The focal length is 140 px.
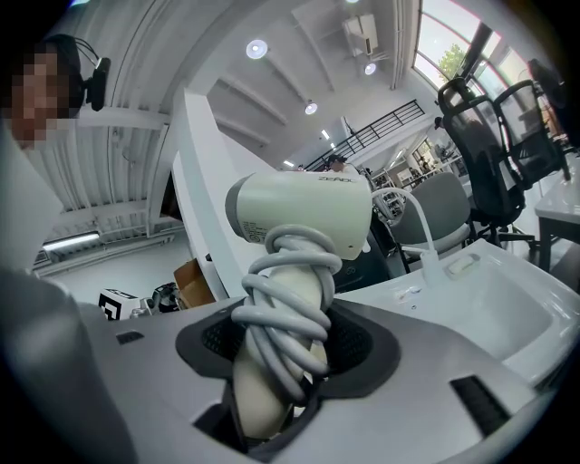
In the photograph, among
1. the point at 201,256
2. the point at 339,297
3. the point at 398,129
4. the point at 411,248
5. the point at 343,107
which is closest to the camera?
the point at 339,297

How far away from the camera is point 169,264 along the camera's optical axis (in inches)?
116.66

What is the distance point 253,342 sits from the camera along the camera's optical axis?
6.1 cm

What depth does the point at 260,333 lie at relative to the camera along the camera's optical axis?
2.40 inches

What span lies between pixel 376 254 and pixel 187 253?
446.9cm

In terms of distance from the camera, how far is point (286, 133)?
207.50 inches

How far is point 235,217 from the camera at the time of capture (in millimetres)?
106

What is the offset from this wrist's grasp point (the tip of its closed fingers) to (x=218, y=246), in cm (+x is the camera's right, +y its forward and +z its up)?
(-32.2, 49.5, -2.3)

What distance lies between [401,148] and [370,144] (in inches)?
58.46

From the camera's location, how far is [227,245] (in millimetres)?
563

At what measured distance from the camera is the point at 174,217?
2.442 metres

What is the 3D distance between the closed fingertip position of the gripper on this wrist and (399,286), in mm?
522

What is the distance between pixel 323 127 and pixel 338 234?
21.028 feet

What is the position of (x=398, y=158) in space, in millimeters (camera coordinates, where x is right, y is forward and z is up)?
(4712, 4539, 3090)

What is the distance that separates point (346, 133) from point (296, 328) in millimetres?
6772

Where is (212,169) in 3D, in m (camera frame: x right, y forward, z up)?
(-0.414, 0.652, 0.332)

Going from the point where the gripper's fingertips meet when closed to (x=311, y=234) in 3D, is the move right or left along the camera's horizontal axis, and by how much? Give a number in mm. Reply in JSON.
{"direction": "right", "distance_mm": 21}

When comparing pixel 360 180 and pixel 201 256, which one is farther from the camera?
pixel 201 256

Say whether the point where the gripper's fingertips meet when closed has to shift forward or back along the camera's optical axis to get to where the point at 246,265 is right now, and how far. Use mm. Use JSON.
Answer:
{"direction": "forward", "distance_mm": 478}

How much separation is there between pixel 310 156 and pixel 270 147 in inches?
74.41

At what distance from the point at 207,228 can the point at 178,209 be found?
8.738ft

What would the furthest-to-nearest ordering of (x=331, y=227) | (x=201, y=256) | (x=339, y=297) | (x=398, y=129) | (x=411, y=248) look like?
(x=398, y=129), (x=201, y=256), (x=411, y=248), (x=339, y=297), (x=331, y=227)

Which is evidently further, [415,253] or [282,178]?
[415,253]

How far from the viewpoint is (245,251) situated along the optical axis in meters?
0.614

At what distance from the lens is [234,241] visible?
1.938ft

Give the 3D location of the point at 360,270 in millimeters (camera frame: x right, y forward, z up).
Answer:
(354, 617, -201)

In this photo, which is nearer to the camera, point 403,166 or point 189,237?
point 189,237
